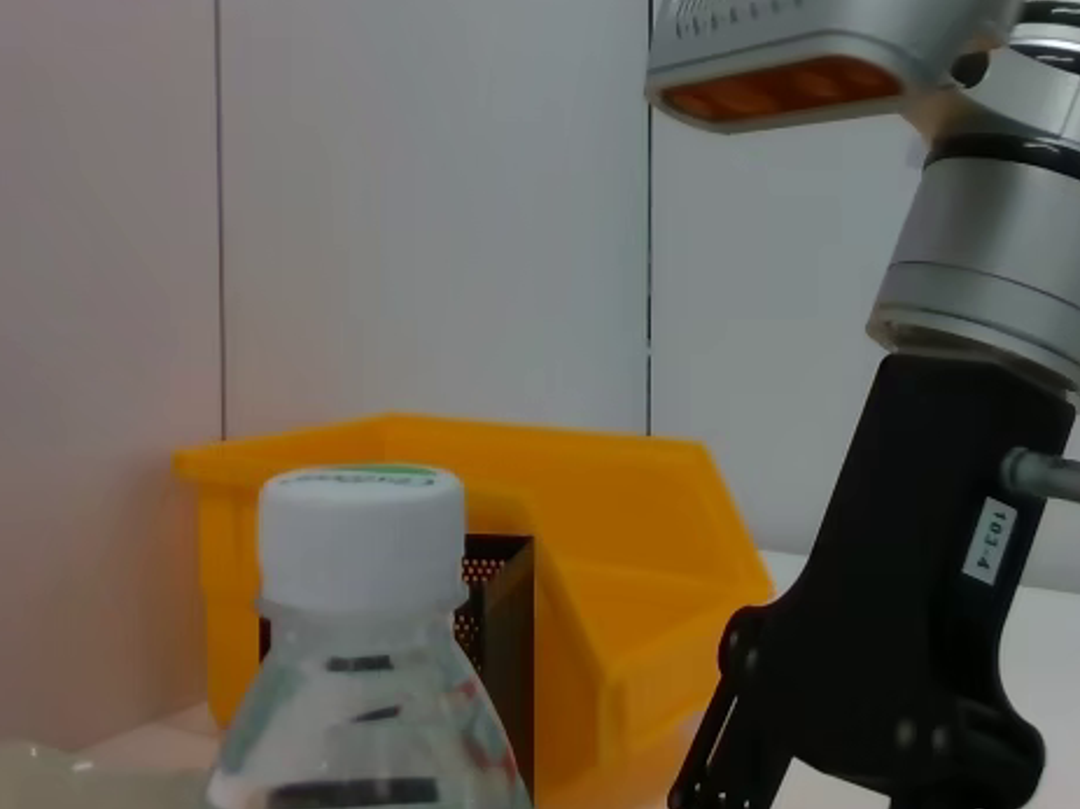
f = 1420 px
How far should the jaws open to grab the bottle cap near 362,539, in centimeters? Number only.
3.0
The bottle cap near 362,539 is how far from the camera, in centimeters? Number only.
20.7
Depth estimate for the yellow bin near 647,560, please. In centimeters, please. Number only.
63.2
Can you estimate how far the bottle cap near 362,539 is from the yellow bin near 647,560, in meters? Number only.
0.437
